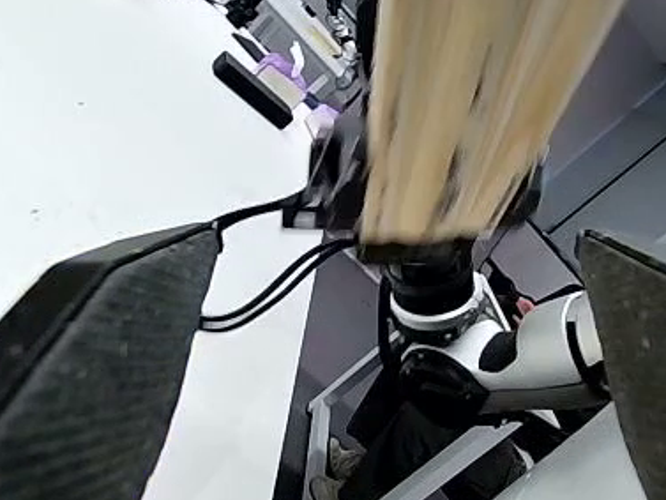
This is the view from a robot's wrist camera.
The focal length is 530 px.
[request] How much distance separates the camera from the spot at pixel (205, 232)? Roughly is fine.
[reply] 10 cm
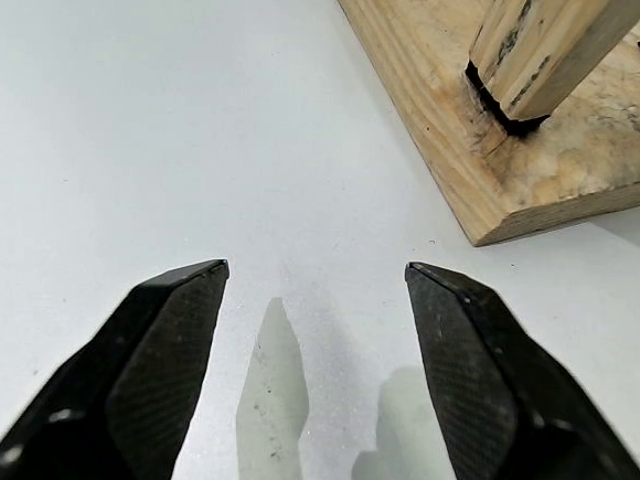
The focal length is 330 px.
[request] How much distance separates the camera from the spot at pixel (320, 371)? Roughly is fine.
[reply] 11 cm
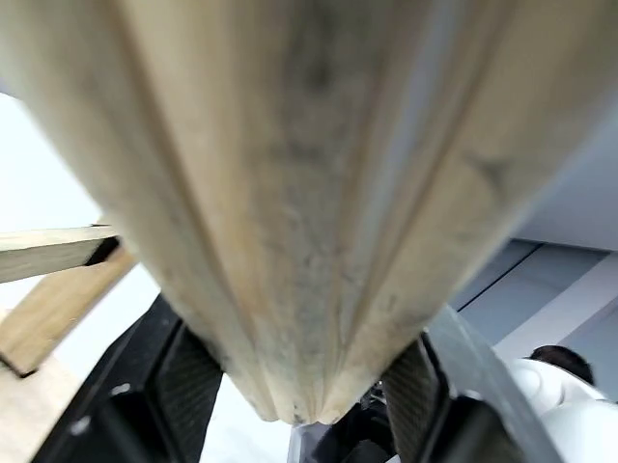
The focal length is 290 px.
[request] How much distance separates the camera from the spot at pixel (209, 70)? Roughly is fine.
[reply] 3 cm
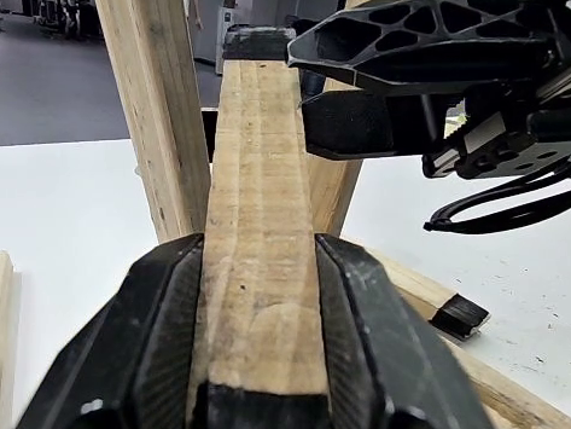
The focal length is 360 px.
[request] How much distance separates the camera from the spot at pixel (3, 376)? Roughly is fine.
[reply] 18 cm
